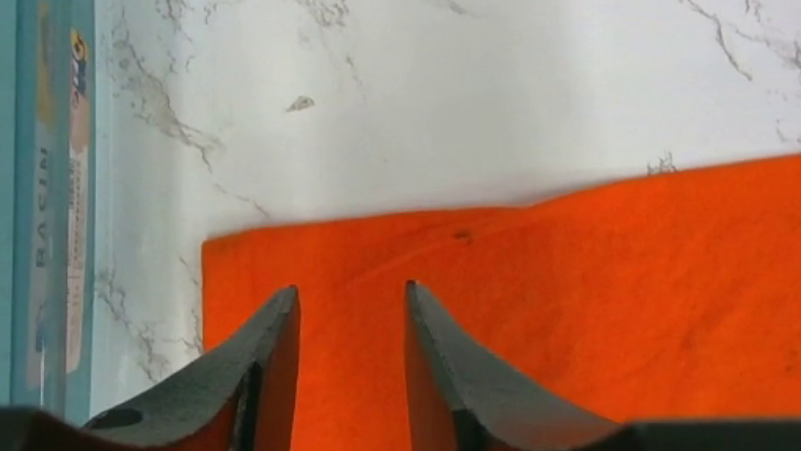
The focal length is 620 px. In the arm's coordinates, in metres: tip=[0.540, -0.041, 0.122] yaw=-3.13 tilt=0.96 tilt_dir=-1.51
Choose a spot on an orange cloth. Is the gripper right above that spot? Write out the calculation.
Orange cloth: at (687, 293)
Where the gripper would land: (367, 289)
Offset right in the picture ≈ 0.129 m
Offset up in the picture ≈ -0.001 m
Picture right, in the arm's axes = (cos(yaw), sin(yaw)) = (cos(-3.13), sin(-3.13)) = (-1.000, -0.012)
Picture up, in the arm's axes = (-sin(yaw), cos(yaw)) = (0.012, -1.000)
Move = offset right × picture right + offset up × picture up = 0.129 × (-1.000, -0.012) + (-0.001) × (0.012, -1.000) = (-0.129, -0.001) m
Goal = tip + move = (0.540, -0.041) + (-0.129, -0.001) = (0.411, -0.042) m
Length of the move = √((-0.129)² + (-0.001)²) = 0.129 m
Lined up (within 0.02 m)? 0.129 ≥ 0.02, so no
